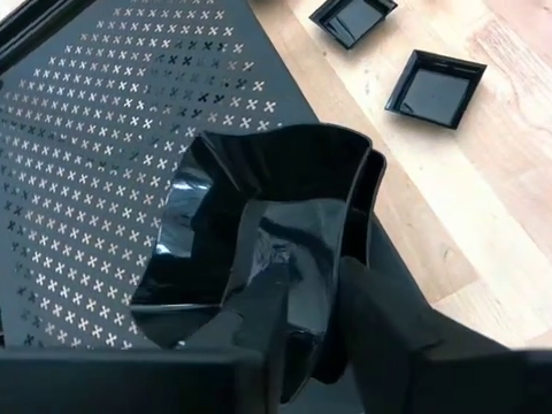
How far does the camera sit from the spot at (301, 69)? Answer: 37.9 cm.
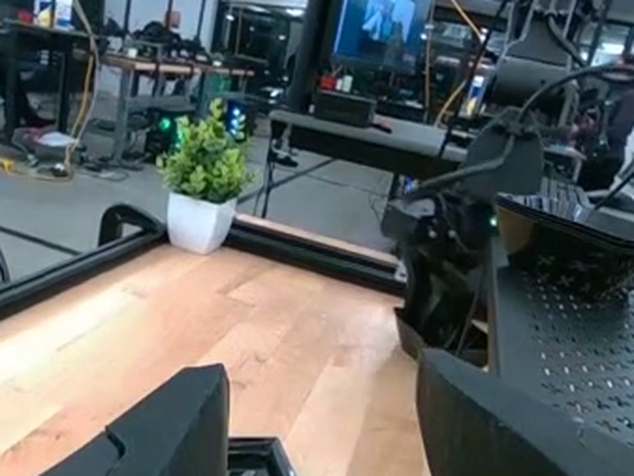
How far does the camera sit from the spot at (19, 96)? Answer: 442.3 cm.
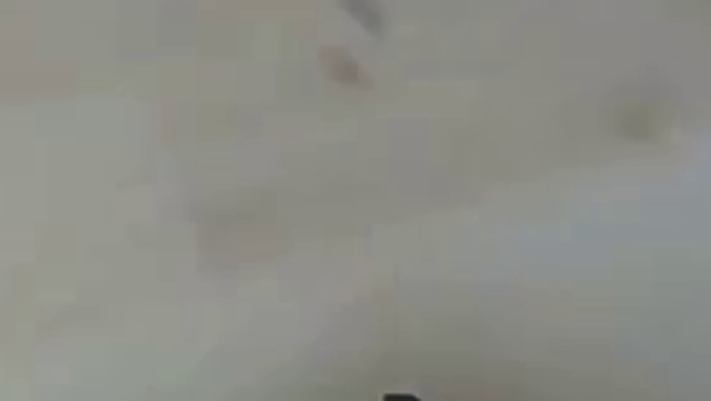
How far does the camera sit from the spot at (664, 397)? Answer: 14.5 cm.
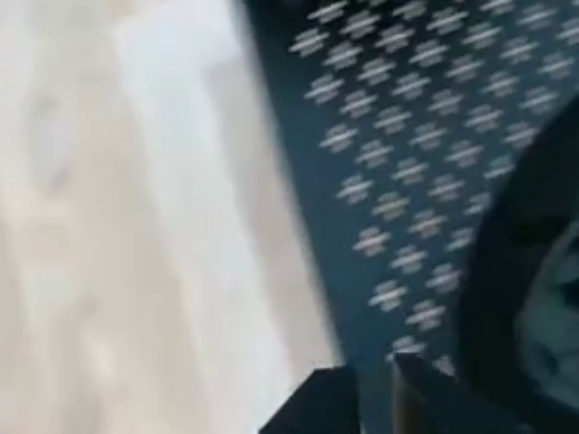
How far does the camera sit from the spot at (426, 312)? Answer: 16.9 cm.
